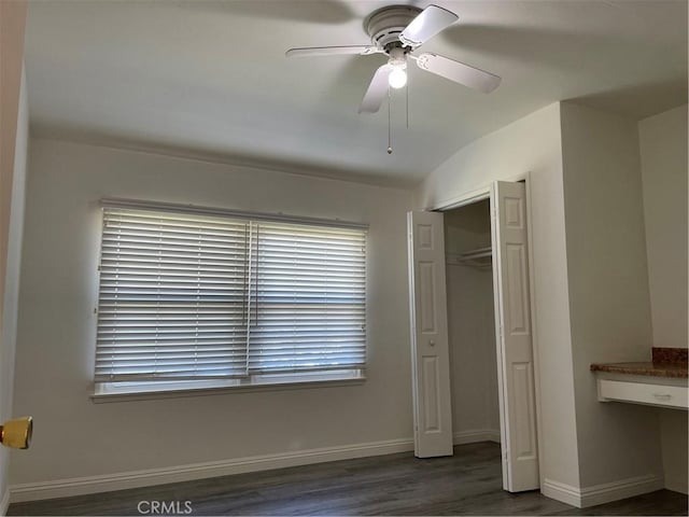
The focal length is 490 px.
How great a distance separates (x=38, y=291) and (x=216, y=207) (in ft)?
4.63

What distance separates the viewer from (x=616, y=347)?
3.39 metres

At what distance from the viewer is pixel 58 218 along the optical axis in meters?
3.54

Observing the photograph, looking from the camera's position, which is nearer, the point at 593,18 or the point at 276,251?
the point at 593,18

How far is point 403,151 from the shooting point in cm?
418

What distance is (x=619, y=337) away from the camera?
11.2 feet

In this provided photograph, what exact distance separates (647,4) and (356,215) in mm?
2780

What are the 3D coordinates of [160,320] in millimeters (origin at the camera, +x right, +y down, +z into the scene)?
(-1403, 473, 3748)

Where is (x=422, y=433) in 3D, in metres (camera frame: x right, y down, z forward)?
(0.68, 1.53, 4.28)

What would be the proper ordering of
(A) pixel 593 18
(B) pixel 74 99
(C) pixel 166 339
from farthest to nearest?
1. (C) pixel 166 339
2. (B) pixel 74 99
3. (A) pixel 593 18

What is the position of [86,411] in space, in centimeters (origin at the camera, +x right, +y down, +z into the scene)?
(-183, 109, 348)

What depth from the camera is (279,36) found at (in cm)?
254

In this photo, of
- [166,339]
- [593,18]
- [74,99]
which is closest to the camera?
[593,18]

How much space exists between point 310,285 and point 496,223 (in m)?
1.69

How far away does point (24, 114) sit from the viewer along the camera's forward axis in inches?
115

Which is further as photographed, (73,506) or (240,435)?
(240,435)

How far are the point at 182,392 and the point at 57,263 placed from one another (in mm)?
1304

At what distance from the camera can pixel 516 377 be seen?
11.3 ft

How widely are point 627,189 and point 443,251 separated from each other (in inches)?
61.4

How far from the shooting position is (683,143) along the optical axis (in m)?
3.47

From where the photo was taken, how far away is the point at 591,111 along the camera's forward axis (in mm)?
3523

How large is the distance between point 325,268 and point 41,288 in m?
2.20
